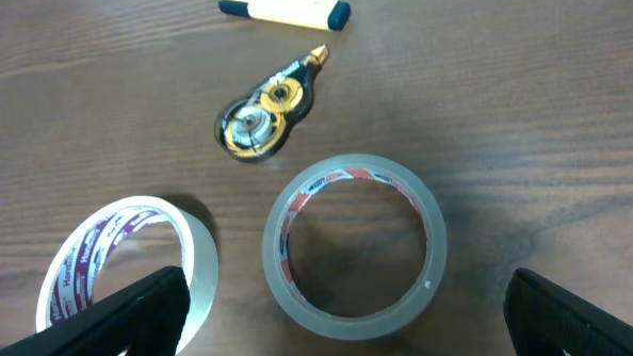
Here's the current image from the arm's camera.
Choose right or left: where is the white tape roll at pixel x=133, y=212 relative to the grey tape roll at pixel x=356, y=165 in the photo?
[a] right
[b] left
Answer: b
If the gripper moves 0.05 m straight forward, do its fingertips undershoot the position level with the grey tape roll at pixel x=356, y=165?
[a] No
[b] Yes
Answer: b
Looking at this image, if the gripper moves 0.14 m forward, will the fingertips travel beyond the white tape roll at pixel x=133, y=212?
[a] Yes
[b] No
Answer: a
